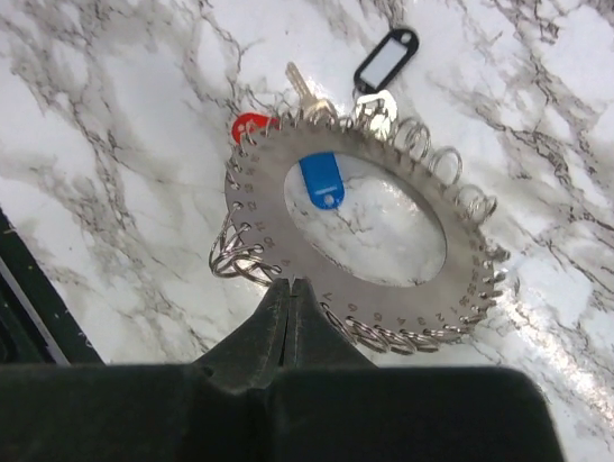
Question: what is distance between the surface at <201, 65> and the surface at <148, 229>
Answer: 11.7 cm

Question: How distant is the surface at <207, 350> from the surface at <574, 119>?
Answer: 26.3 cm

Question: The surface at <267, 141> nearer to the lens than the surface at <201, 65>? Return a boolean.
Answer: true

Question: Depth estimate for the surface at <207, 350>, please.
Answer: 28.8 cm

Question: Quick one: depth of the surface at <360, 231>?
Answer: 27.0 cm

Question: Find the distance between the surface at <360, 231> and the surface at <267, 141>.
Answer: 8.5 cm

